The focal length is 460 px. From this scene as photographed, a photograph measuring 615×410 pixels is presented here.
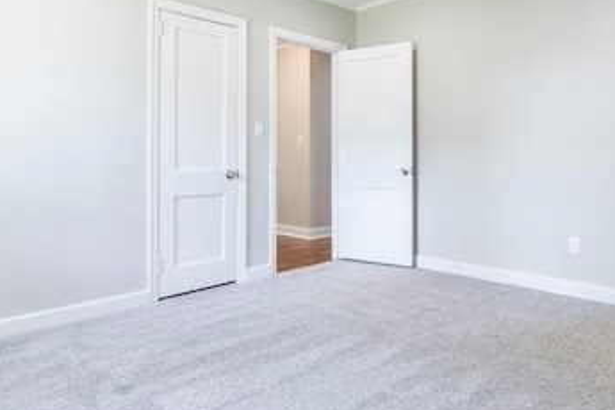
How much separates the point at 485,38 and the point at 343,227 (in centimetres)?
219

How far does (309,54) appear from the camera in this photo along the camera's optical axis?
5730 millimetres

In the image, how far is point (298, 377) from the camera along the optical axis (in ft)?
7.14

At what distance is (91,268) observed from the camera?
314 centimetres

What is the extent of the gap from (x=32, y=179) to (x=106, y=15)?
1.11m

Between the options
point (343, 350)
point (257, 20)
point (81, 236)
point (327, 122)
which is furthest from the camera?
point (327, 122)

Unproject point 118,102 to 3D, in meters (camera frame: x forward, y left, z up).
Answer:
(3.14, 1.21, 0.69)

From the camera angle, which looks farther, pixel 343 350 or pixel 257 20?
pixel 257 20

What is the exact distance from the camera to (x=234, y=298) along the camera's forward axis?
344 centimetres

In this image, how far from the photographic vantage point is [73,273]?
10.1 feet

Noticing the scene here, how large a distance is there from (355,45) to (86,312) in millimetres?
3248

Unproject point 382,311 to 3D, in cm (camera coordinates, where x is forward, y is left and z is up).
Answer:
(301, -50, -67)

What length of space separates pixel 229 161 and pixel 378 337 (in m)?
1.87

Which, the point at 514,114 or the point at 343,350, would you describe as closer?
the point at 343,350

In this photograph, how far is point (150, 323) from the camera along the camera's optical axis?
3.00 meters

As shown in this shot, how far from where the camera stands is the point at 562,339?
241cm

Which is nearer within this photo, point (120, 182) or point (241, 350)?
point (241, 350)

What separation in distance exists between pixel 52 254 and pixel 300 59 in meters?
3.90

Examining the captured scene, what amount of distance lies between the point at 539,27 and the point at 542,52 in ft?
0.63

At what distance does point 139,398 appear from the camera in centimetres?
209

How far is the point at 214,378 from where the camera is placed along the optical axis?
2.21 metres

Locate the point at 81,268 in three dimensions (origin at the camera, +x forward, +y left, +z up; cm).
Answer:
(310, 136, -37)

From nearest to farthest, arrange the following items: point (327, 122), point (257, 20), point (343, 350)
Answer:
point (343, 350) → point (257, 20) → point (327, 122)
